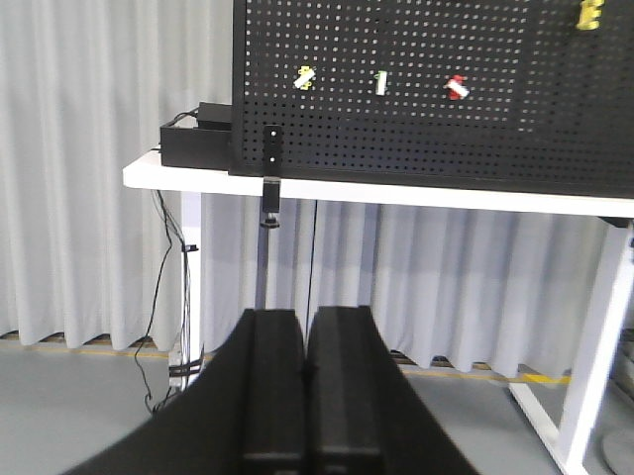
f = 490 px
Could you check if the point at [410, 321] is closer to the camera than 4 m? Yes
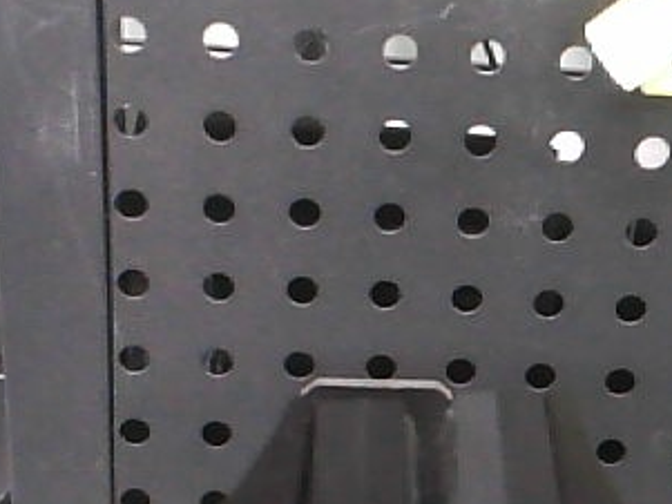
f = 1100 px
Could you check if the point at [476, 52] is closer to the camera than 0.09 m? No
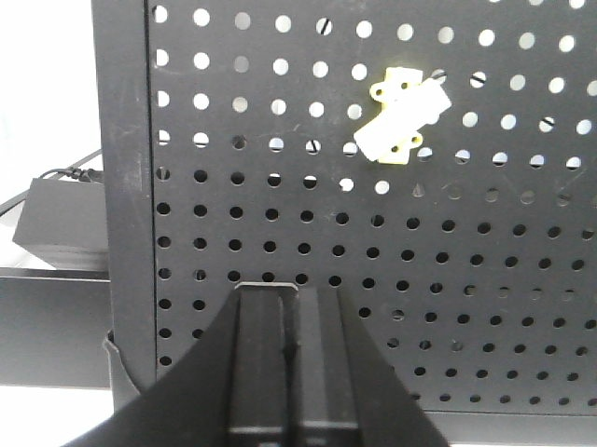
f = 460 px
Could you check if the point at [582, 46] is closer to the camera than 0.41 m? Yes
